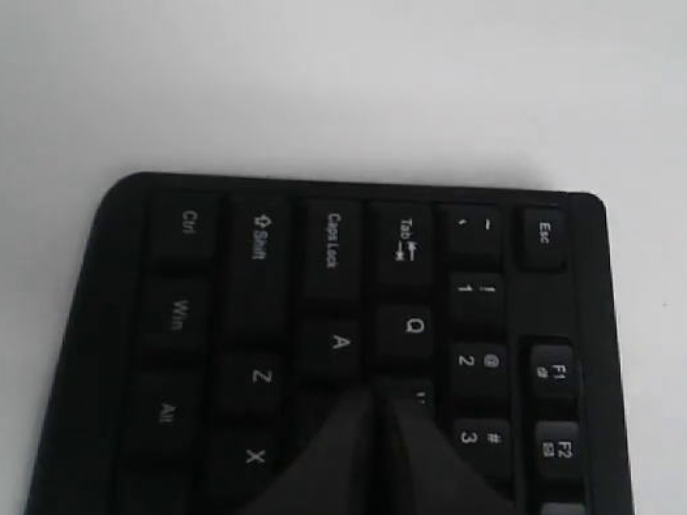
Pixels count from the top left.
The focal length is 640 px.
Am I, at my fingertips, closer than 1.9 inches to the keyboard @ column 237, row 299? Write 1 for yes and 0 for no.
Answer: 0
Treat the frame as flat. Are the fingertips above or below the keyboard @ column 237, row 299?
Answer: below
